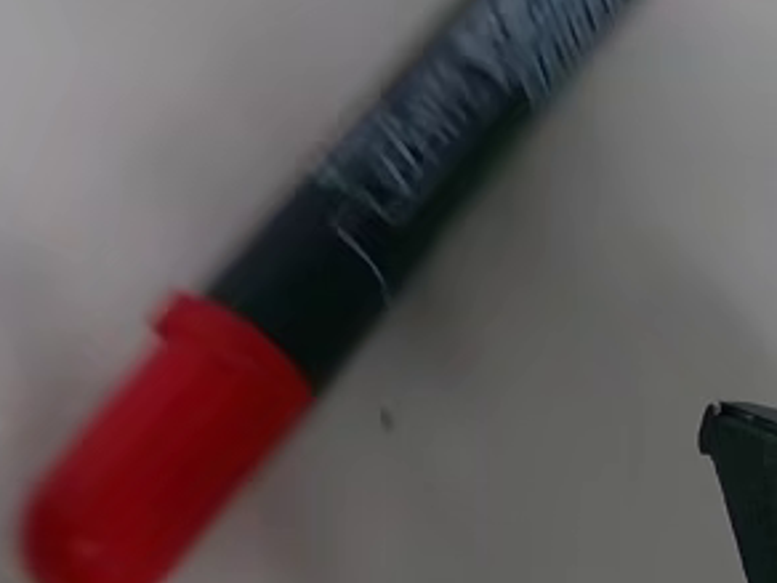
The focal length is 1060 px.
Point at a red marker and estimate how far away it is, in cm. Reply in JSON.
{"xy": [248, 347], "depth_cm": 11.1}
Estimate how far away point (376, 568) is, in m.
0.119
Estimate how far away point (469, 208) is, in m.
0.130
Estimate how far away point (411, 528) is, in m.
0.120
